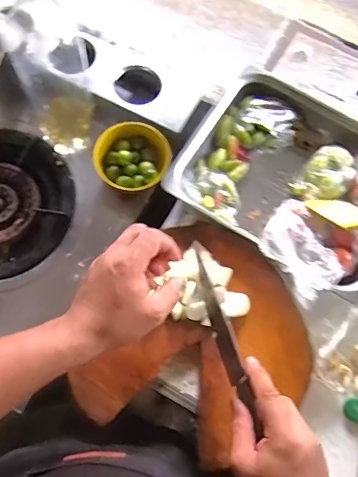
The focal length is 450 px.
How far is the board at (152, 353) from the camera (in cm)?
60.7
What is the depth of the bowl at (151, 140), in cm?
71.6
